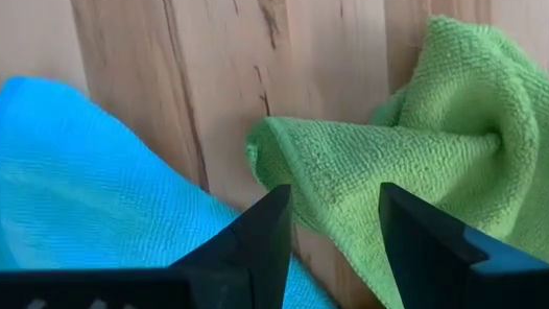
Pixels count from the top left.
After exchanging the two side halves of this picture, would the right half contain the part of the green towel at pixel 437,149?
No
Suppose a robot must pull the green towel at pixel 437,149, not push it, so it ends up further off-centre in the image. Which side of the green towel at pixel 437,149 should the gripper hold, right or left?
Right
